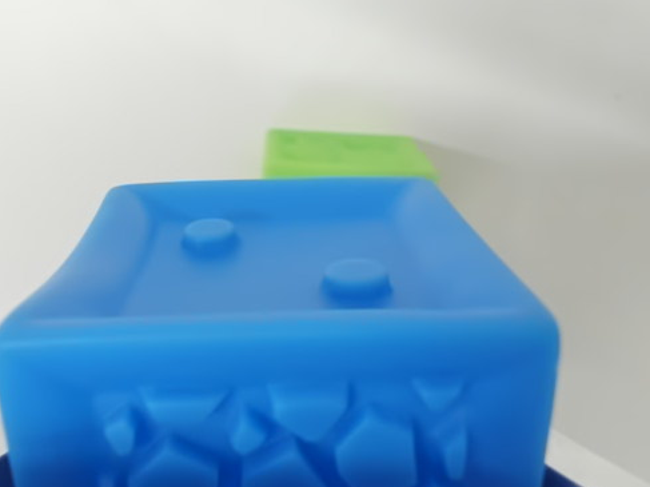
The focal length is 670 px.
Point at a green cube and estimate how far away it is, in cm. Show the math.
Position in the image: (295, 154)
Opposite edges: (266, 153), (426, 156)
Size in pixels = sqrt((426 - 266)**2 + (156 - 153)**2) = 160 px
Actual size ~ 5.5 cm
Depth = focal length * actual size / size in pixels = 670 * 5.5 / 160 = 23.0 cm
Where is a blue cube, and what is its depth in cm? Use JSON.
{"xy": [254, 347], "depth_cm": 6.9}
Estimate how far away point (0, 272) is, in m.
0.269
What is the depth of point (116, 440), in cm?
7.0
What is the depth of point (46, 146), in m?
0.255
